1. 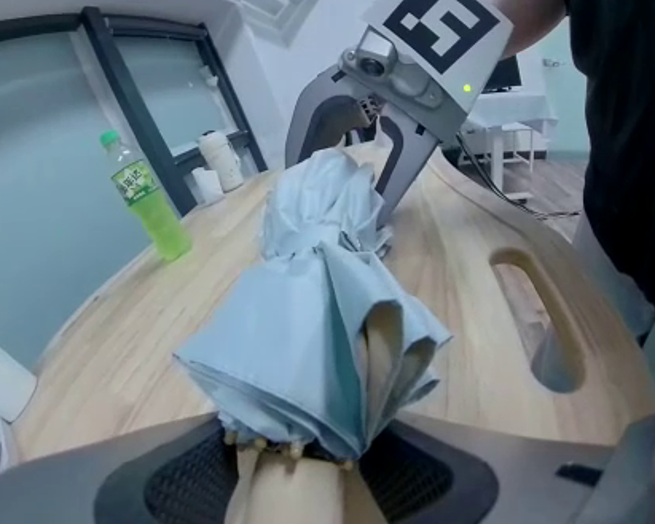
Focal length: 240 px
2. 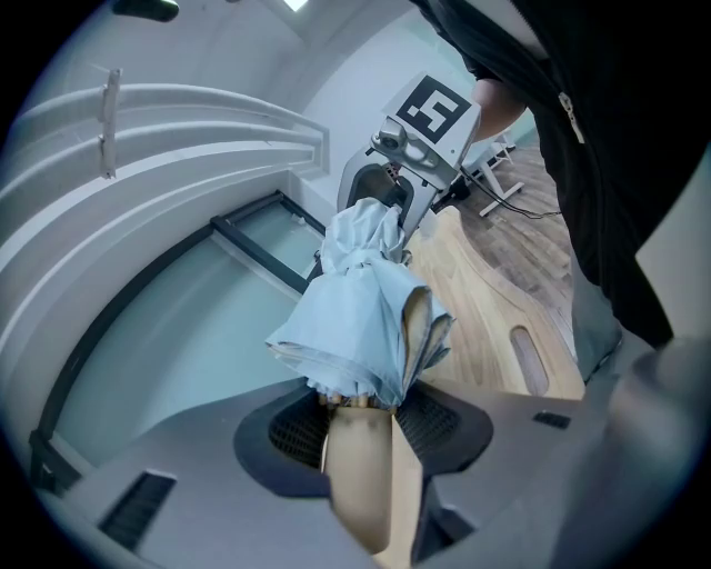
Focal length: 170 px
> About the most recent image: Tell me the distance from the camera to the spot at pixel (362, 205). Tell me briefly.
The spot at pixel (362, 205) sits 17.5 centimeters from the camera.
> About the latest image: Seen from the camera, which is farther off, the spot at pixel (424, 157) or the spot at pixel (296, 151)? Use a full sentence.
Ranking the spot at pixel (424, 157) and the spot at pixel (296, 151) by depth, the farther comes out as the spot at pixel (296, 151).
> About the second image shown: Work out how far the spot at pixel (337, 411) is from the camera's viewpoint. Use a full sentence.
The spot at pixel (337, 411) lies at roughly 8.6 centimeters from the camera.
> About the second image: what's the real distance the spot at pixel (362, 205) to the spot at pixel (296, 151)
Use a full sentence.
The direct distance between the spot at pixel (362, 205) and the spot at pixel (296, 151) works out to 230.9 centimeters.
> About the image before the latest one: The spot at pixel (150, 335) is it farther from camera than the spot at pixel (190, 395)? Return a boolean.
True
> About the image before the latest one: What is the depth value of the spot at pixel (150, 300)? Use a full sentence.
The scene depth at the spot at pixel (150, 300) is 28.1 centimeters.
